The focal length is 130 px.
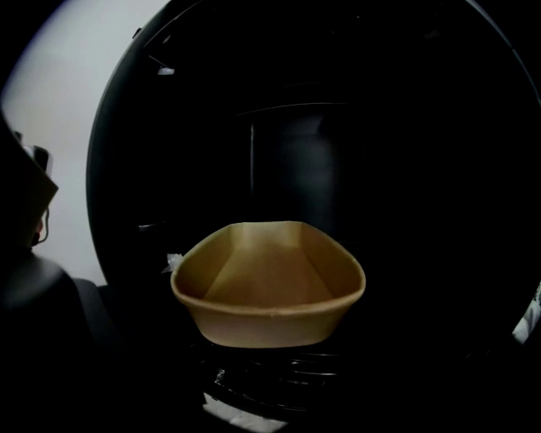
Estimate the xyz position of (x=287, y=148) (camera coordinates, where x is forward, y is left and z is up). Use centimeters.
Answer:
(29.6, -4.1, 17.0)

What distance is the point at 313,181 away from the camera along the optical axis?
0.29m

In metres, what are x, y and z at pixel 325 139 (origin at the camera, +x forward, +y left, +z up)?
(0.264, -0.131, 0.184)

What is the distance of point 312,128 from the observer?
26.7 cm

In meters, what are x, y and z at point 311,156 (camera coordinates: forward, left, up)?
(0.284, -0.100, 0.143)

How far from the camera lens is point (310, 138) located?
0.902 feet

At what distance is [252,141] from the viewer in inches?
12.53

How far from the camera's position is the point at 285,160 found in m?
0.30

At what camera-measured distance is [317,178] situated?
0.29 meters

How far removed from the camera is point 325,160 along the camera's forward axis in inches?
10.87

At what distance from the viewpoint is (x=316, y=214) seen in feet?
1.01

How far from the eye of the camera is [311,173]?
0.29m
